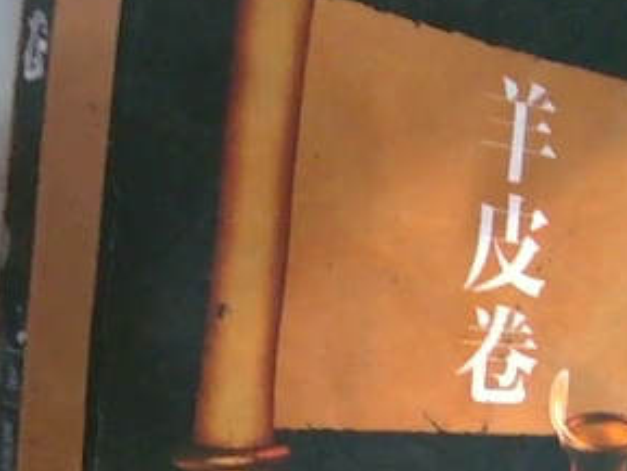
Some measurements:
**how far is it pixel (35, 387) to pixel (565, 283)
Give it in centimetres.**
Roughly 9.0 centimetres

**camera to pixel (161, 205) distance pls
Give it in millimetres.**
Roughly 102 millimetres

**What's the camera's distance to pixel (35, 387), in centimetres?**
Roughly 9.1 centimetres

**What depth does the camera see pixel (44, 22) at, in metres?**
Roughly 0.096 metres

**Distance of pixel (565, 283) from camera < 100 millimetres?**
Nope

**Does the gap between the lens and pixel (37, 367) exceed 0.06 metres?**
Yep

